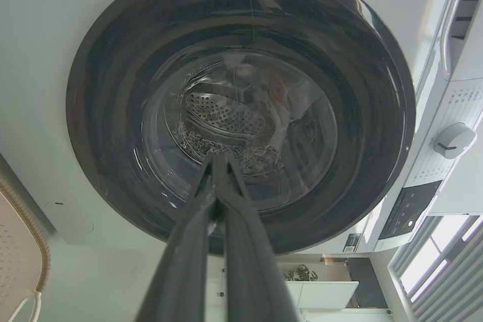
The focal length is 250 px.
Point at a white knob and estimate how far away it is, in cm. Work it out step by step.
Location: (456, 139)
Edges: (441, 154), (468, 127)
Span in the image = √((468 - 441)² + (154 - 127)²) = 38 px
Physical span ≈ 5.0 cm
Distance from the camera = focal length · physical span / span in the image = 250 · 5.0 / 38 = 32.9 cm
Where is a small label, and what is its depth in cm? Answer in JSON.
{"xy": [353, 237], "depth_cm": 45.0}
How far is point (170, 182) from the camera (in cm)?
43.6
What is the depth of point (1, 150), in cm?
42.9
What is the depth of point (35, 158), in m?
0.427
